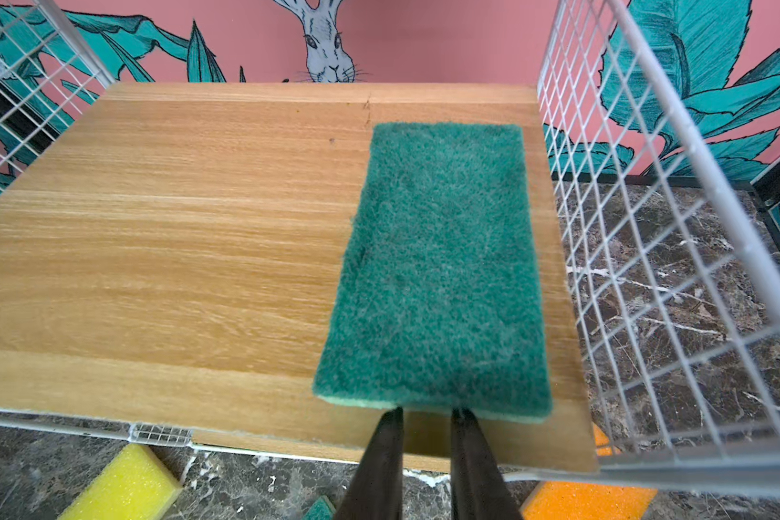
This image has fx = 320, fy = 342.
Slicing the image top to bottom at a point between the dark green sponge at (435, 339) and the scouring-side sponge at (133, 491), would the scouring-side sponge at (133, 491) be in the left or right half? left
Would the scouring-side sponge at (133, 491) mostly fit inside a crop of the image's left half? yes
